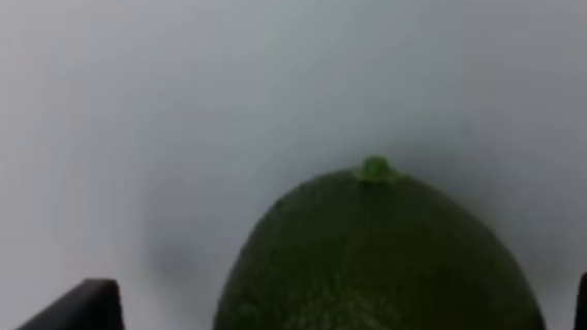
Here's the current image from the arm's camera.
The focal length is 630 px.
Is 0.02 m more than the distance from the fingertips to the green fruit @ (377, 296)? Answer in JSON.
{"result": false}
